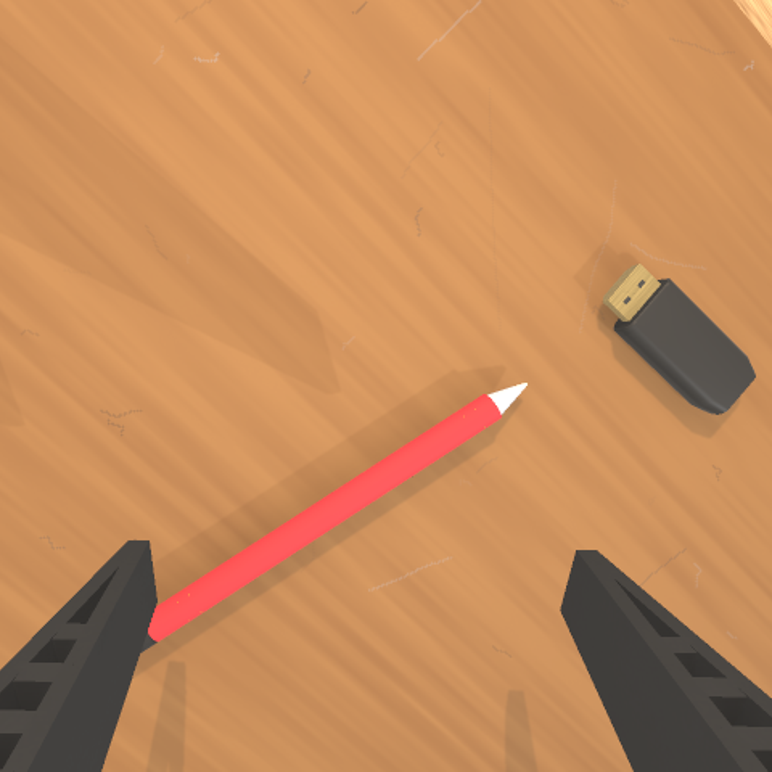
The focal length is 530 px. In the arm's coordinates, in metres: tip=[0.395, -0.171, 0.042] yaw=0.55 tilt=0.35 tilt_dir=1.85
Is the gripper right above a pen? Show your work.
Pen: at (327, 513)
Going straight down, the gripper lands at: (339, 523)
Gap right in the image ≈ -0.004 m
Gap up in the image ≈ 0.003 m
Image right, in the arm's axes = (cos(yaw), sin(yaw)) = (cos(0.55), sin(0.55)) = (0.853, 0.523)
Image up, in the arm's axes = (-sin(yaw), cos(yaw)) = (-0.523, 0.853)
Move = gap right × image right + gap up × image up = -0.004 × (0.853, 0.523) + 0.003 × (-0.523, 0.853) = (-0.005, 0.000) m
Goal = tip + move = (0.395, -0.171) + (-0.005, 0.000) = (0.390, -0.171) m
Length of the move = √((-0.005)² + 0.000²) = 0.005 m
Lined up (within 0.02 m)? 0.005 < 0.02, so yes
